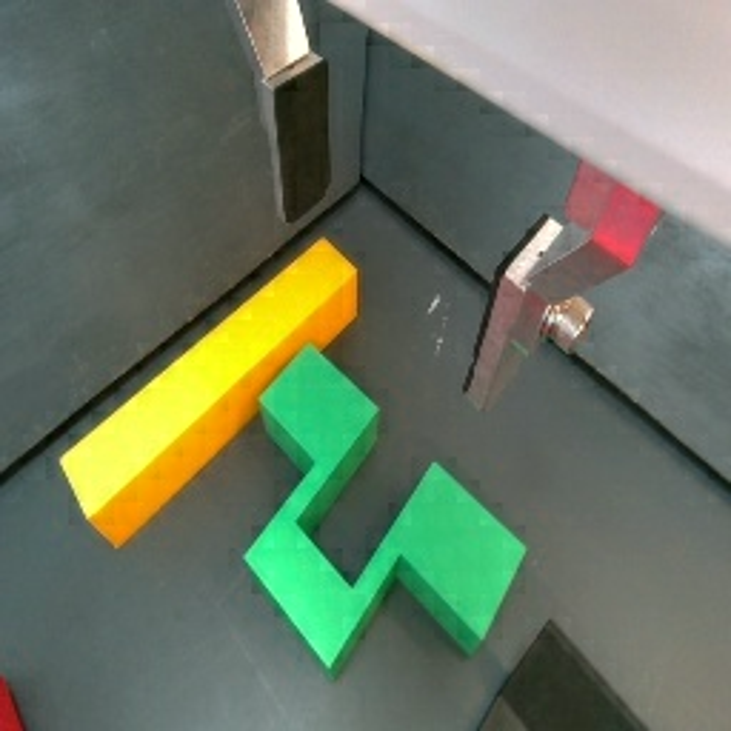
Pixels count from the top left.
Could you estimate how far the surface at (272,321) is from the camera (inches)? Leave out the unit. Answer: 12
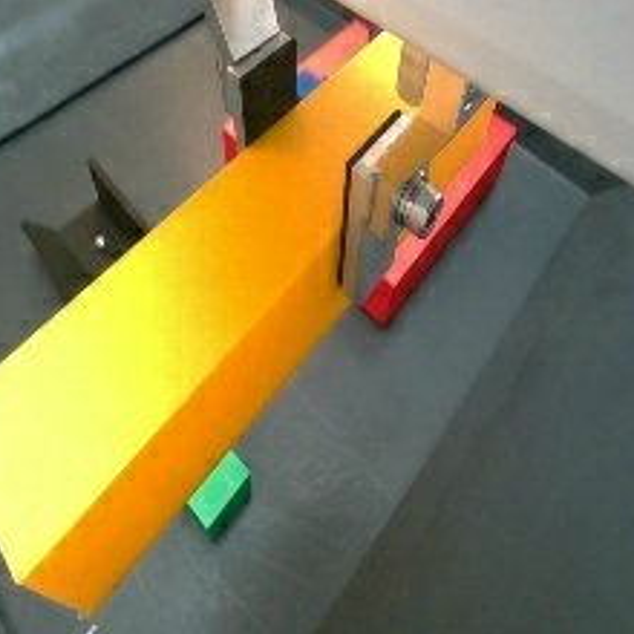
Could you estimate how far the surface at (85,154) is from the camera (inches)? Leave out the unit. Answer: 21
